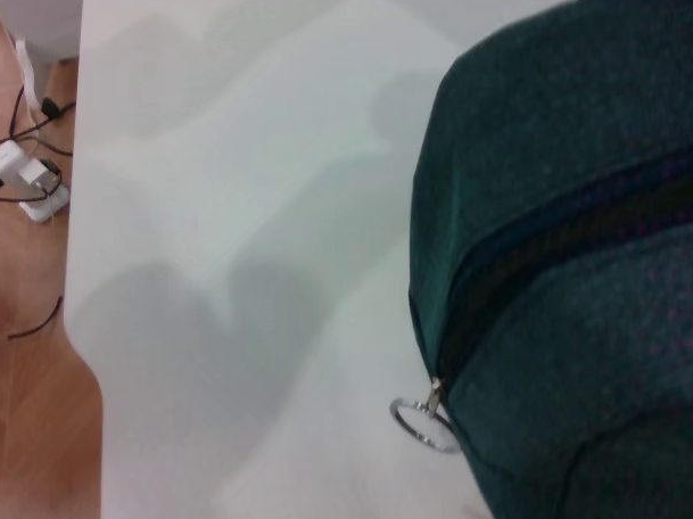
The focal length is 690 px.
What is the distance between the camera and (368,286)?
0.373m

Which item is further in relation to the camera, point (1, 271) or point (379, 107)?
point (1, 271)

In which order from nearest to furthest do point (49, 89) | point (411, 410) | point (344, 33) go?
point (411, 410)
point (344, 33)
point (49, 89)

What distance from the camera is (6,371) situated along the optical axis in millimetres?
1352

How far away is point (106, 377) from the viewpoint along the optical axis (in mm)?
372

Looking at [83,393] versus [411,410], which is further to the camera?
[83,393]

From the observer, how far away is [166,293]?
395mm

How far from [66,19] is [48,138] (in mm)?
280

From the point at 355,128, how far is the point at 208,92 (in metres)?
0.115

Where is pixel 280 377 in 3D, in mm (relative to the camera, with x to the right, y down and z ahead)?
(-34, 60, 353)

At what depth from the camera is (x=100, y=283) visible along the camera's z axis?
40.8 centimetres

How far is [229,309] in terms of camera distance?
381mm

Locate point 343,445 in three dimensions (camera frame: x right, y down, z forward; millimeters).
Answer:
(-2, 88, 327)

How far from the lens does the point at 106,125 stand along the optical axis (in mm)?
484

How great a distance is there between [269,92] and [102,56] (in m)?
0.147

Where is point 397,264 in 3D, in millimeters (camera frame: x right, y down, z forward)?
(28, 3, 378)

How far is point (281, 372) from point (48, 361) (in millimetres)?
1141

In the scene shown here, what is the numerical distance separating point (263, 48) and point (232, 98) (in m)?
0.051

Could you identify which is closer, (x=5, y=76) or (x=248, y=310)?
(x=248, y=310)

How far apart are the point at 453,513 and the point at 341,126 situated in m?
0.247

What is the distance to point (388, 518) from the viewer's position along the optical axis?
1.000 feet

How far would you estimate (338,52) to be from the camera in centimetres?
48.3

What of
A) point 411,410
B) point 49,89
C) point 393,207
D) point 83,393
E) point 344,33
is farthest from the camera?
point 49,89
